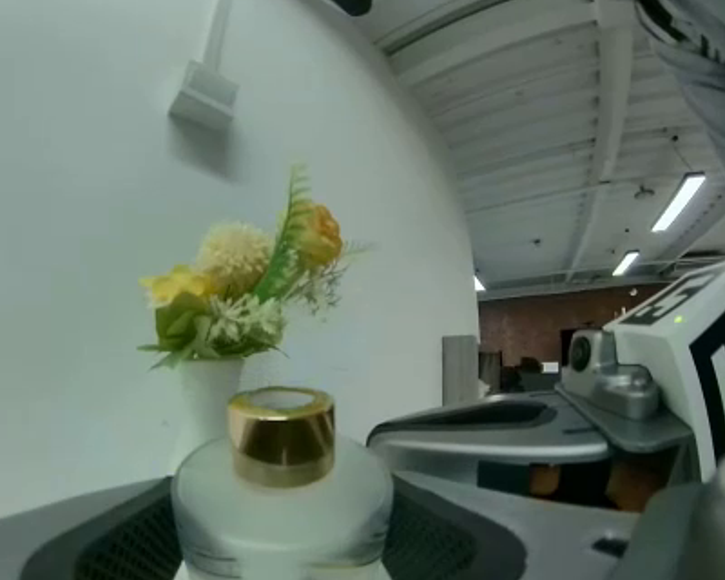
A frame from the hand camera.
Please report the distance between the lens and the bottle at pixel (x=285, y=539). About 45 millimetres.
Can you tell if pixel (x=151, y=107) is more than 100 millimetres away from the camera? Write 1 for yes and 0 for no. 1
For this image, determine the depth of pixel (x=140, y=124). About 259 millimetres.
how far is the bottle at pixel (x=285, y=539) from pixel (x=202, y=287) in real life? About 156 millimetres.
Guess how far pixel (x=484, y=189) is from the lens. About 2827 millimetres.
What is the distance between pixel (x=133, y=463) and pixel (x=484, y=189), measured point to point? About 3265 millimetres.
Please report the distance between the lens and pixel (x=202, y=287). About 158 millimetres.
